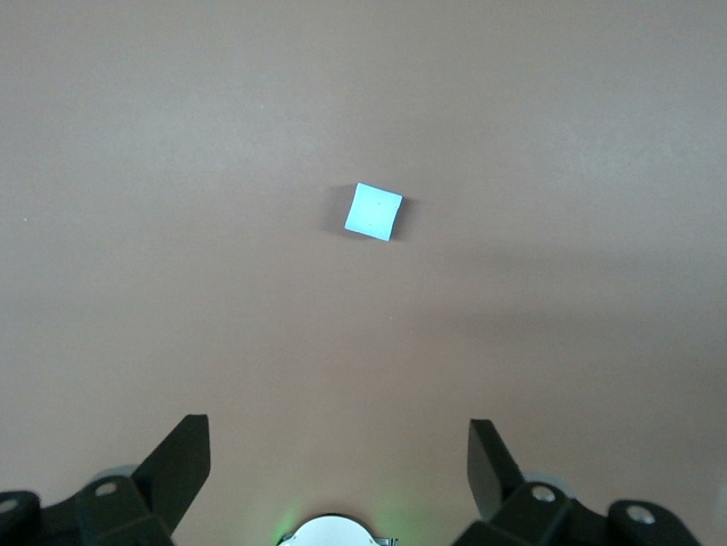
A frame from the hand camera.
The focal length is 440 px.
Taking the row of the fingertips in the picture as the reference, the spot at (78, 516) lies below it.
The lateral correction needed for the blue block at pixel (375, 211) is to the right.
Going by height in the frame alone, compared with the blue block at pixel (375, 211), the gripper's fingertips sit lower.
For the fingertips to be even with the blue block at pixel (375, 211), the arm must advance 40.9 centimeters.
